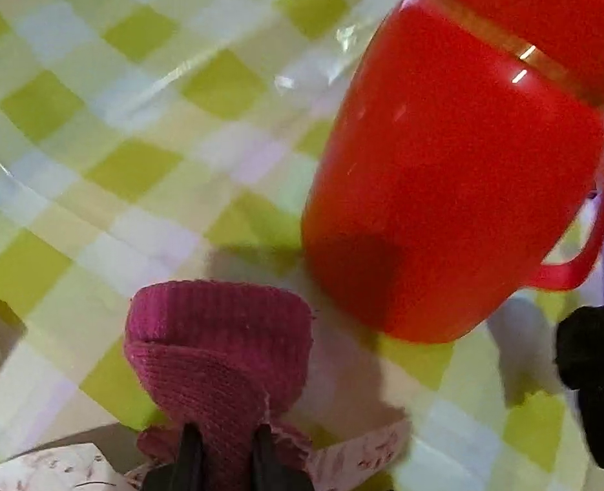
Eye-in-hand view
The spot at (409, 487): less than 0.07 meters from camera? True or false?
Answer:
false
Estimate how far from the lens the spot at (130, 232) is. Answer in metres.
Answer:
0.220 meters
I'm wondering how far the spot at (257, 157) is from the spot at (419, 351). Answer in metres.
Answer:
0.163 meters
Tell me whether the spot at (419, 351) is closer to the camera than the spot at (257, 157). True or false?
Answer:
true
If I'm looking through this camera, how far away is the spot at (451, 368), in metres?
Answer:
0.211 meters
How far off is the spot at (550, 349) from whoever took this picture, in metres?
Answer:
0.239 meters
